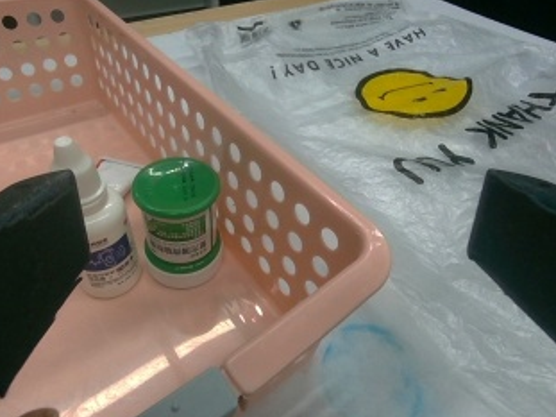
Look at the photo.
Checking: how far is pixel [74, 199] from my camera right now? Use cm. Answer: Roughly 7.7 centimeters
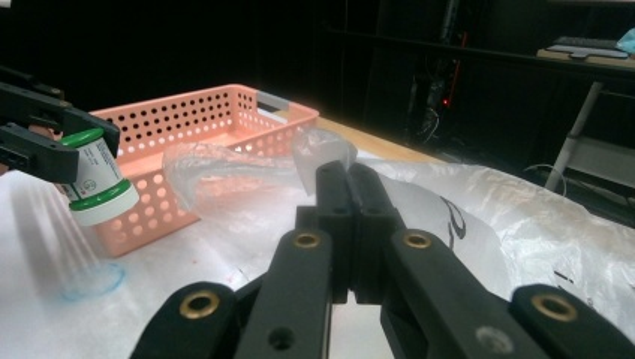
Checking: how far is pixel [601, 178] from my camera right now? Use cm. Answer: Roughly 135.3 centimeters
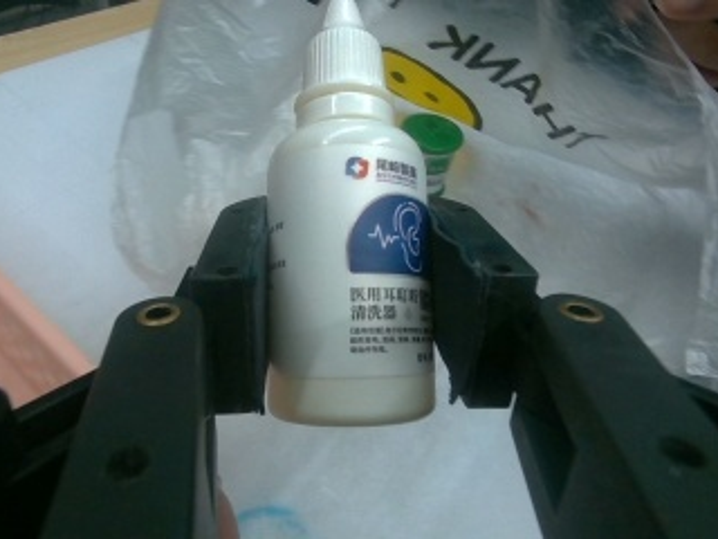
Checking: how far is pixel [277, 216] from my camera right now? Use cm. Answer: Roughly 8.4 centimeters
